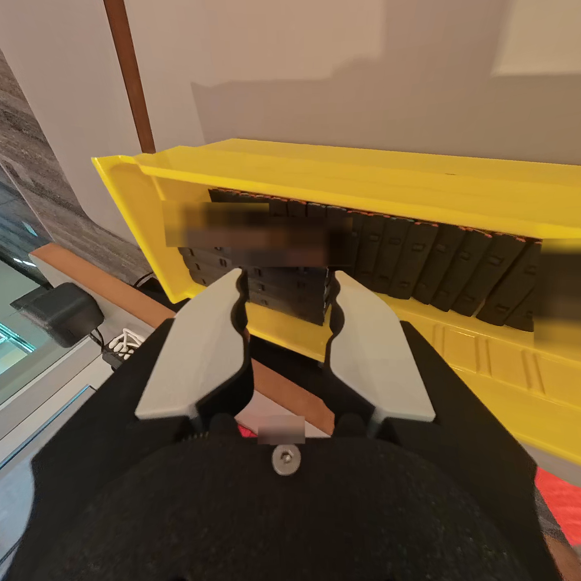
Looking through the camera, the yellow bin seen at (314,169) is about 109 millimeters away.
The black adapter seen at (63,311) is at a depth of 307 millimeters.
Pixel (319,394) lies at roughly 304 millimeters from the camera.
